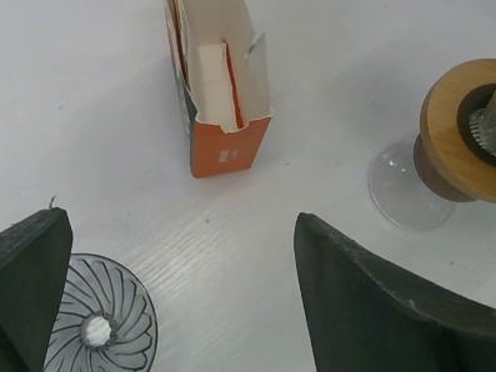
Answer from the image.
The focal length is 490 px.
forward gripper travel left to the orange filter box seen at (218, 48)	12 inches
end effector to the round wooden collar seen at (475, 179) axial	4 inches
the orange filter box seen at (218, 48) left-right relation to gripper	right
the round wooden collar seen at (475, 179) L/R of the jaws	right
